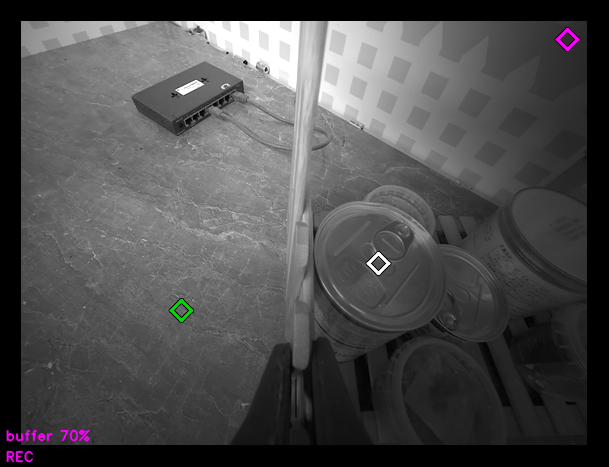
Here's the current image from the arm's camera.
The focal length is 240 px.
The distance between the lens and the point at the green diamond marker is 0.247 metres.
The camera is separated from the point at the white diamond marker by 0.139 metres.
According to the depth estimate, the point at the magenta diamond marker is 0.267 metres from the camera.
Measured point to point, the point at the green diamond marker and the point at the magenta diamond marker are 0.509 metres apart.
